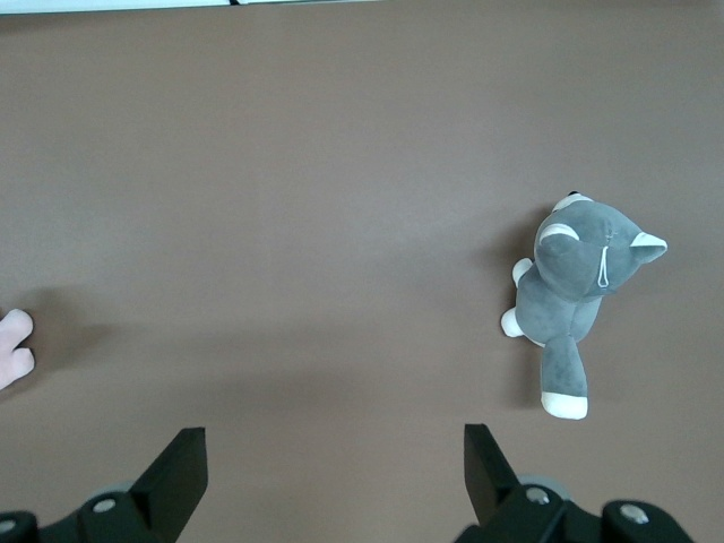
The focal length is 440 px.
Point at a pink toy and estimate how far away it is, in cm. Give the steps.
Pixel: (16, 327)
Edges: (17, 309), (17, 379)
Span in the image = 379 - 309 = 70 px
Physical span ≈ 9.6 cm
Distance from the camera = focal length × physical span / span in the image = 440 × 9.6 / 70 = 60.3 cm
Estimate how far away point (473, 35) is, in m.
0.615
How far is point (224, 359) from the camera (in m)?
0.625
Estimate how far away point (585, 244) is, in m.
0.479
